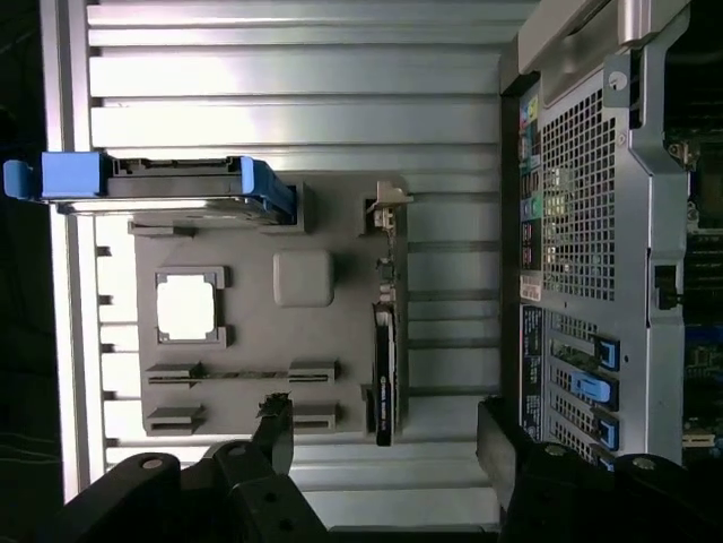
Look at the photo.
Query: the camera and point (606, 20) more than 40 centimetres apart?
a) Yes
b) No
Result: b
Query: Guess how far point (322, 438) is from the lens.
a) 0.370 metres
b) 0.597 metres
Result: a
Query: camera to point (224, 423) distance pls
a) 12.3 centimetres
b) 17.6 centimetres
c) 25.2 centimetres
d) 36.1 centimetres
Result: d
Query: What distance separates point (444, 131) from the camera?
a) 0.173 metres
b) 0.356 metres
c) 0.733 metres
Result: b
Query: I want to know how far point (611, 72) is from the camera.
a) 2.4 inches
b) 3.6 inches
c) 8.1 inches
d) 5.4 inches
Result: c
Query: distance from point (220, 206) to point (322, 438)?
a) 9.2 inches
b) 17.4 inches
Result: a
